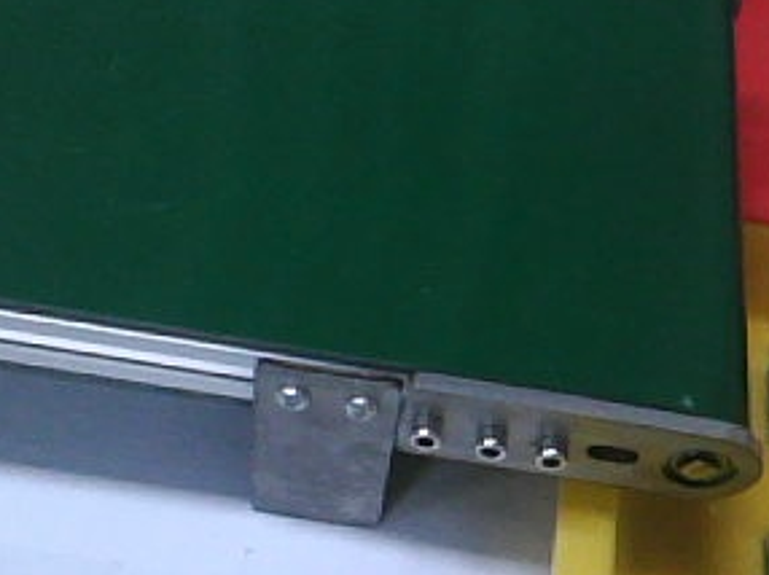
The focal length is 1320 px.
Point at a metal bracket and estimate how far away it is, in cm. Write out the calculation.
Position in the image: (326, 420)
Opposite edges: (258, 435), (391, 453)
Size in the image = sqrt((391 - 258)^2 + (453 - 435)^2) = 134 px
Physical size ≈ 3.2 cm
Depth = focal length * physical size / size in the image = 1320 * 3.2 / 134 = 31.5 cm
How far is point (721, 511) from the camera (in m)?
0.355
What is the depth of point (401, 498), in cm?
35.1
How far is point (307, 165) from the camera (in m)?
0.318
